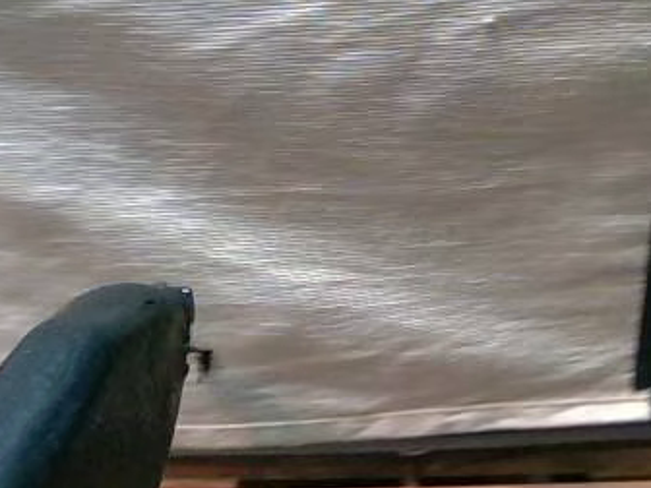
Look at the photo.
Relative to the camera, is pixel <30, 246> farther off than pixel <427, 82>?
[A] No
[B] Yes

[B] Yes

Does pixel <219, 295> sit beyond the 6 inches mark from the camera?
[A] No
[B] Yes

[B] Yes

How far is pixel <30, 246> away from pixel <574, 161>?
[A] 8 inches
[B] 15 inches
[C] 27 inches

[A] 8 inches

How far does pixel <74, 28> lie from the point of view of this shot?
[A] 11 inches
[B] 22 inches

[A] 11 inches

